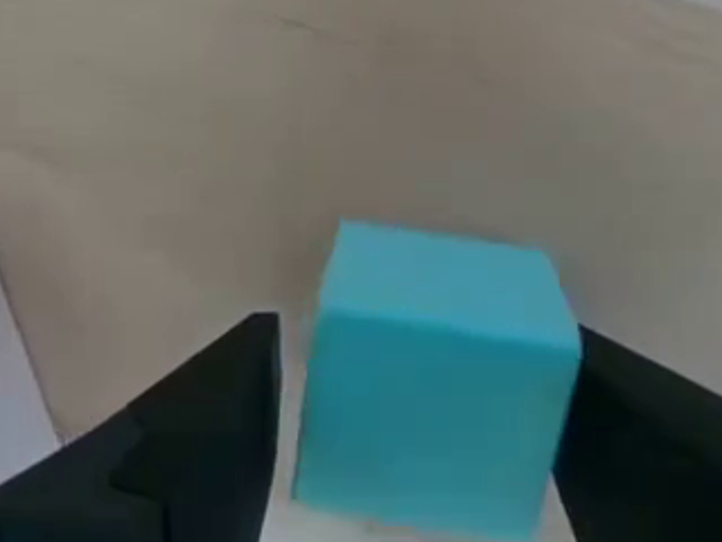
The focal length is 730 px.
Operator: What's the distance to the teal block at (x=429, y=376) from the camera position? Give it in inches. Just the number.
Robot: 3.4
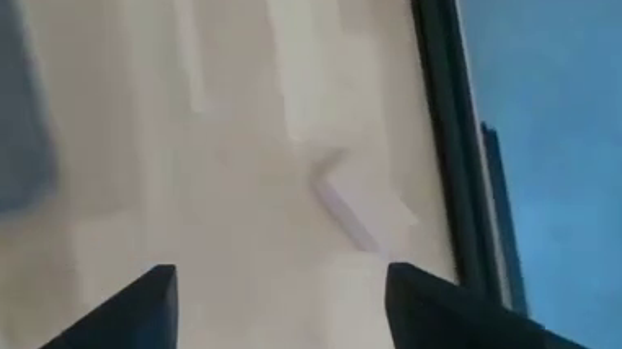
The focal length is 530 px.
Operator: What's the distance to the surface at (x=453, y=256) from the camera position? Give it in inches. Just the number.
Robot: 14.5
